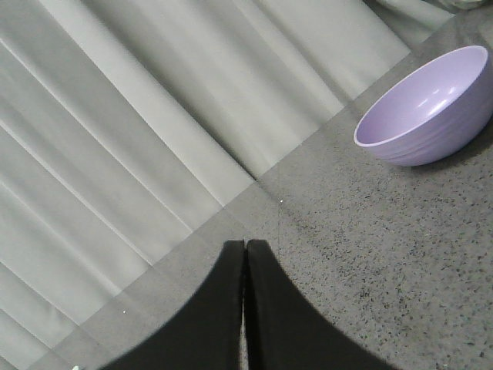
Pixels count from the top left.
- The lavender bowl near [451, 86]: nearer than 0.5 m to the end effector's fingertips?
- yes
